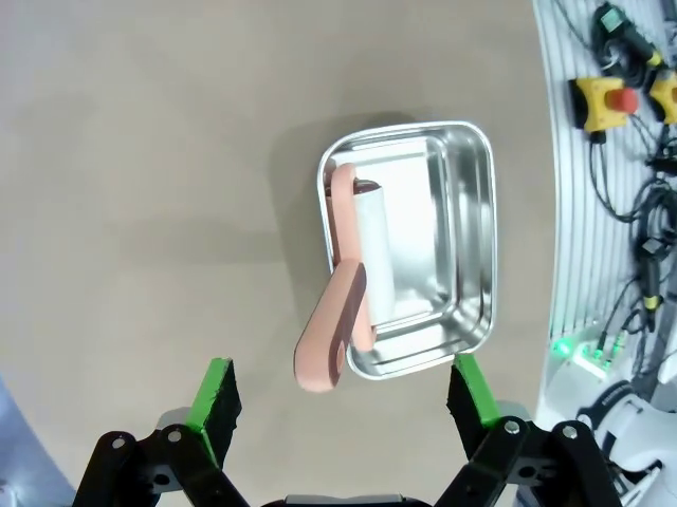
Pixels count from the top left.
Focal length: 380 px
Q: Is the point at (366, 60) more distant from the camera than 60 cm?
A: no
